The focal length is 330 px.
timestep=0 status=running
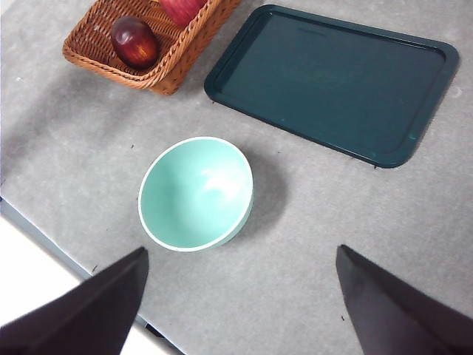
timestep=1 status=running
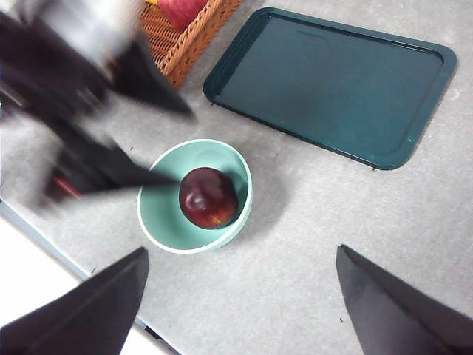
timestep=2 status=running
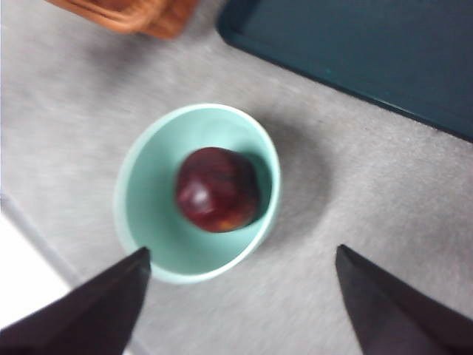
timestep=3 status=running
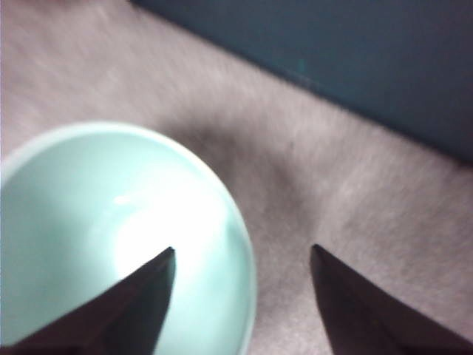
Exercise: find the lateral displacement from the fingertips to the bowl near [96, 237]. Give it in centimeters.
7.6 to the left
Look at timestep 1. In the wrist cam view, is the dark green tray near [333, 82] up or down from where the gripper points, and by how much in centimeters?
3.3 up
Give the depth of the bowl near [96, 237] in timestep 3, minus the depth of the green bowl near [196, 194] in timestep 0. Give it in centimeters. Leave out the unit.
-20.8
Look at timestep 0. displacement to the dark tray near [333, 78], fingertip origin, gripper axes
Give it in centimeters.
10.7 to the right, 3.8 up and 30.7 forward
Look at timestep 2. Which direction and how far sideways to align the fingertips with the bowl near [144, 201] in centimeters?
7.5 to the left
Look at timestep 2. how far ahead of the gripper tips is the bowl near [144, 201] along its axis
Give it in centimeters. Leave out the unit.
12.5
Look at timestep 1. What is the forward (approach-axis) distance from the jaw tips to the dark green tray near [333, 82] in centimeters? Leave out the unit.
30.5
